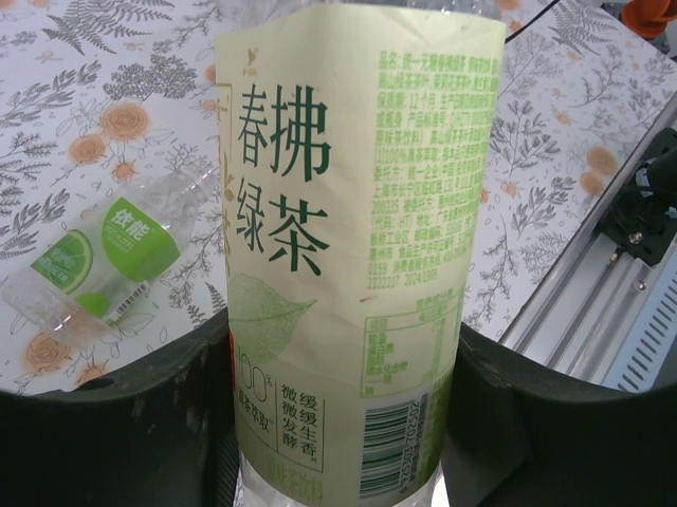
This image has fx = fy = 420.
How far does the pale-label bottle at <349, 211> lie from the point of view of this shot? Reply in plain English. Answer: Depth: 6.6 cm.
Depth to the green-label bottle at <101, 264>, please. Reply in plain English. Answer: The camera is 26.9 cm from the green-label bottle at <101, 264>.
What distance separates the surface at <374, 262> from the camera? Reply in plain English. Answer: That's 6.9 cm.
